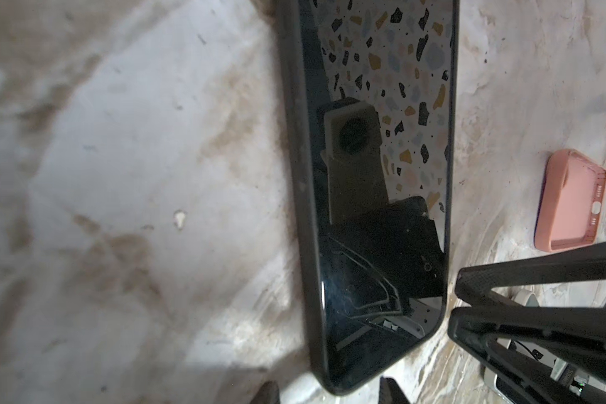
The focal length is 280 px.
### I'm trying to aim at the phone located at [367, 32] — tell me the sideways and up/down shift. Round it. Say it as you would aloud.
one centimetre to the right, ten centimetres up

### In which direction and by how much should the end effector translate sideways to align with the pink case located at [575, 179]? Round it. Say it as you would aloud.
twenty-two centimetres to the right

